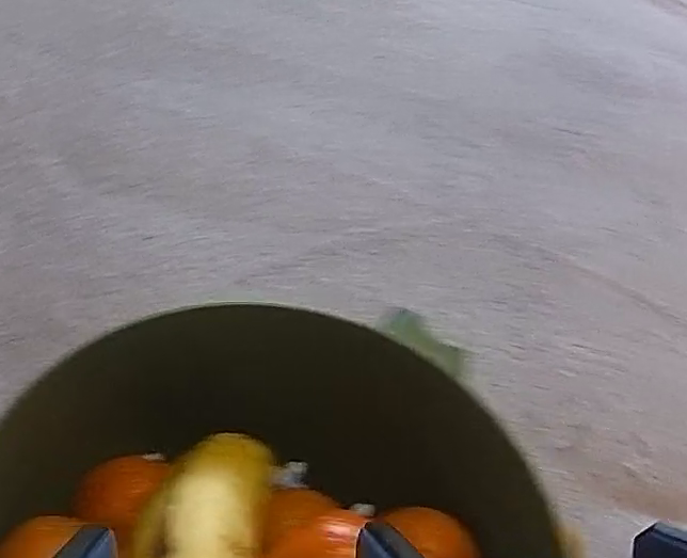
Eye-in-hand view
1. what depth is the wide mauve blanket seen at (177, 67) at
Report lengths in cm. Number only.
45.5
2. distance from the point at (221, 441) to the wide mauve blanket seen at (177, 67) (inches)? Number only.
10.8
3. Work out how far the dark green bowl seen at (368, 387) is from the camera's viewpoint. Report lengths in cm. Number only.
27.5
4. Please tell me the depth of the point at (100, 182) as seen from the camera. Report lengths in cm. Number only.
37.8
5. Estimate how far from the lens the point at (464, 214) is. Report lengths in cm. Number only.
44.3
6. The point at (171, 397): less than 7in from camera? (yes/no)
No
